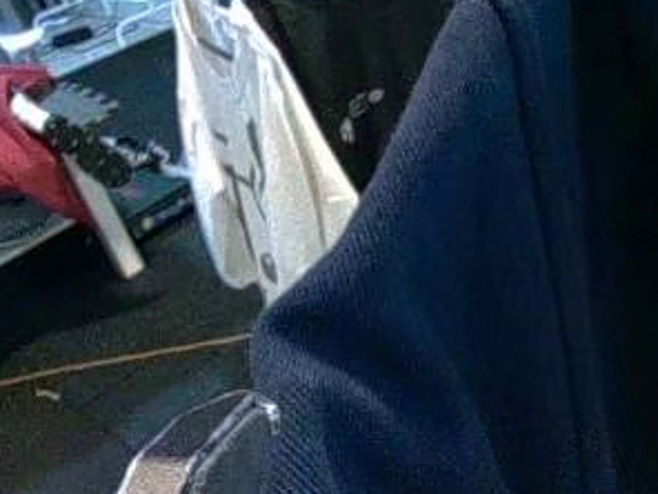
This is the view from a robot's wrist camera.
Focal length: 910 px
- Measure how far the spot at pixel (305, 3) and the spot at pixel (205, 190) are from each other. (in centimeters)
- 22.0 centimeters.
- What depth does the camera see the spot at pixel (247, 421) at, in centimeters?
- 10.0 centimeters.
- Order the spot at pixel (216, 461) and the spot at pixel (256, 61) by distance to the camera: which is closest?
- The spot at pixel (216, 461).
